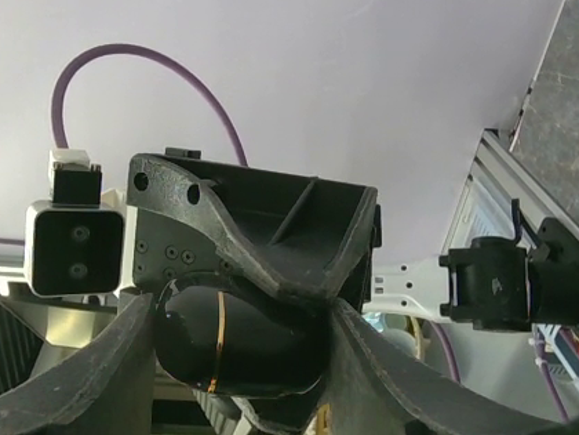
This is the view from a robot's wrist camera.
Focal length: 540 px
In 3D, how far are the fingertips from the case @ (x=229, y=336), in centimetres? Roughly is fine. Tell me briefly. Something like 2cm.
